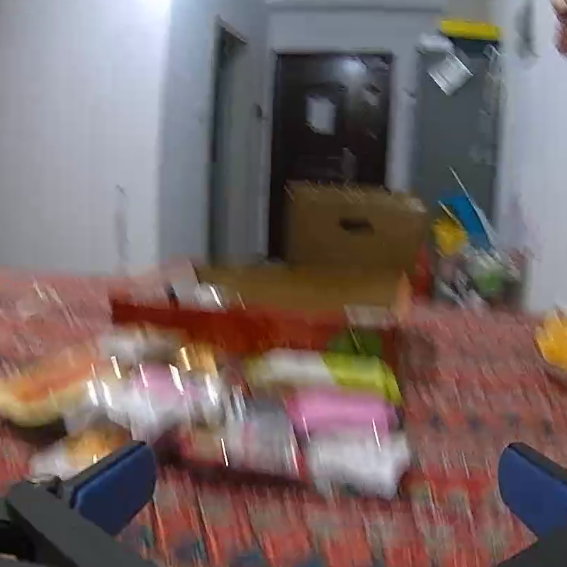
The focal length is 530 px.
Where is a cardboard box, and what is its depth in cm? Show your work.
Pixel: (356, 228)
Endpoints: (287, 223), (427, 234)
Apparent span = sqrt((427 - 287)**2 + (234 - 223)**2) = 140 px
True span ~ 39.5 cm
Distance from the camera = focal length * true span / apparent span = 530 * 39.5 / 140 = 149.5 cm
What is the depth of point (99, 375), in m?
0.443
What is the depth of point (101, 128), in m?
2.877
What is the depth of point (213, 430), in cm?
36.2
